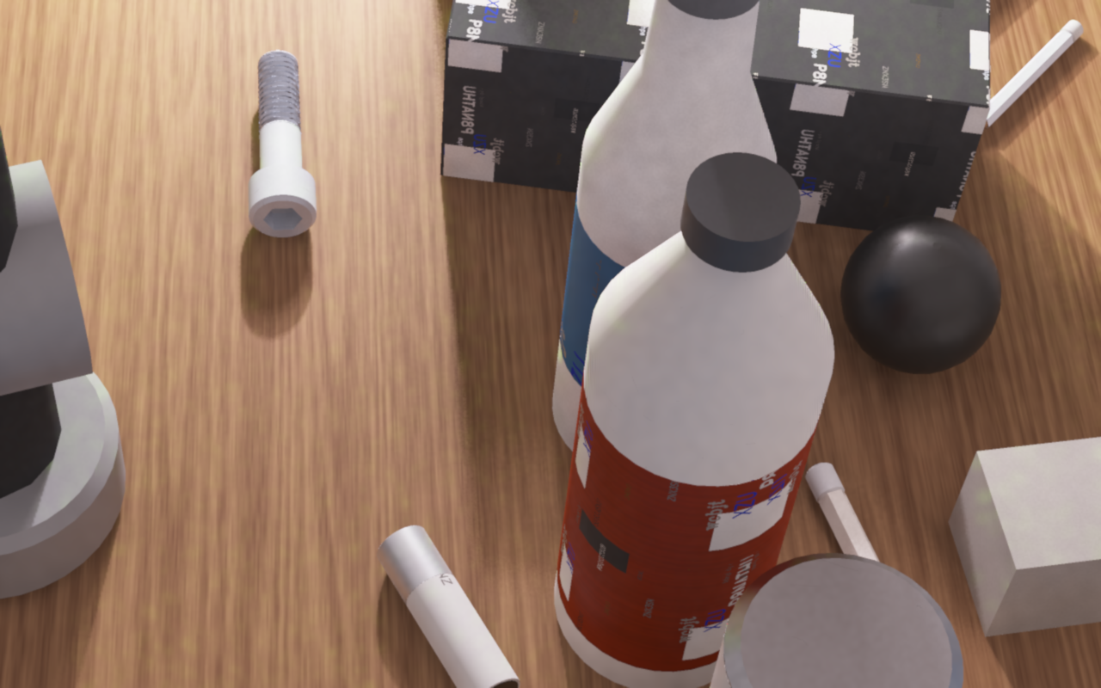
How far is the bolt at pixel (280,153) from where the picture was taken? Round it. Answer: 33 inches
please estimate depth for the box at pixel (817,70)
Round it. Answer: 31 inches
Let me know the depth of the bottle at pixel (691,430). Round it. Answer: 24 inches
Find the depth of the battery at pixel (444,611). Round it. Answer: 29 inches
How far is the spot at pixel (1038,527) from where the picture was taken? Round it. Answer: 29 inches
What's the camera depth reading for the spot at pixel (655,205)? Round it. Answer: 26 inches
